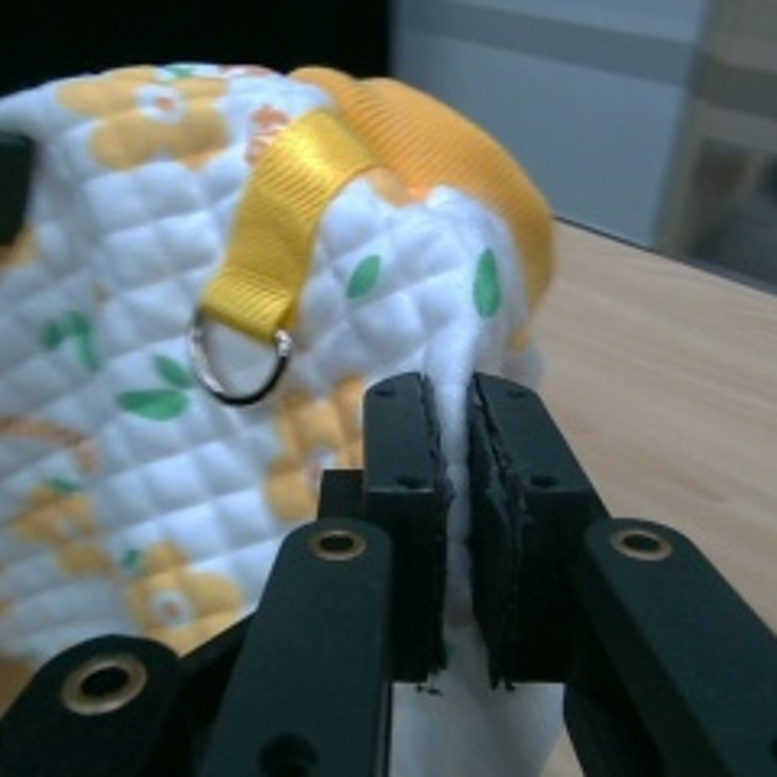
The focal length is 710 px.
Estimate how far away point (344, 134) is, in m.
0.13
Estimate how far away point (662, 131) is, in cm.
132.8
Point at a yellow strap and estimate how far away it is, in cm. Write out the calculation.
Pixel: (315, 157)
Edge pixels: (231, 324), (339, 121)
Span in pixels = sqrt((339 - 231)^2 + (324 - 121)^2) = 230 px
Actual span ≈ 4.3 cm
Distance = focal length * actual span / span in pixels = 710 * 4.3 / 230 = 13.3 cm
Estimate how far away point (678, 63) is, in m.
1.25
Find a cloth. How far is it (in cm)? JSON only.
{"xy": [79, 500], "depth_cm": 17.8}
